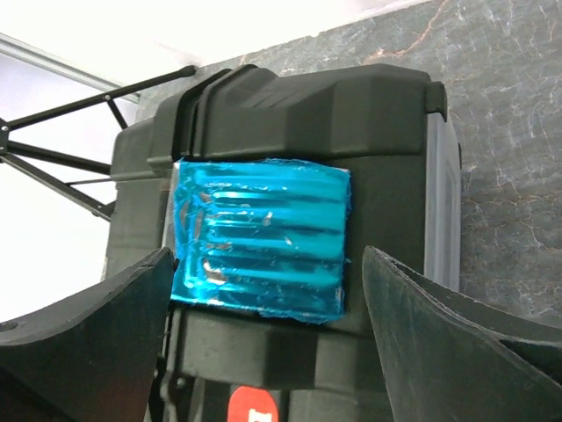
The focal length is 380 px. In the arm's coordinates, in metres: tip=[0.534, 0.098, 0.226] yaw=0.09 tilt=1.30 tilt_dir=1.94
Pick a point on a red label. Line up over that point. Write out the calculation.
Red label: at (252, 397)
Spot straight below the gripper: (285, 259)
Gap right in the image ≈ -0.031 m
Gap up in the image ≈ -0.056 m
Image right, in the arm's axes = (cos(yaw), sin(yaw)) = (cos(0.09), sin(0.09)) = (0.996, 0.090)
Image up, in the arm's axes = (-sin(yaw), cos(yaw)) = (-0.090, 0.996)
Move = gap right × image right + gap up × image up = -0.031 × (0.996, 0.090) + (-0.056) × (-0.090, 0.996) = (-0.026, -0.059) m
New position = tip + move = (0.534, 0.098) + (-0.026, -0.059) = (0.508, 0.039) m
Length of the move = √((-0.026)² + (-0.059)²) = 0.064 m
Lined up already (within 0.02 m)? 0.064 ≥ 0.02, so no
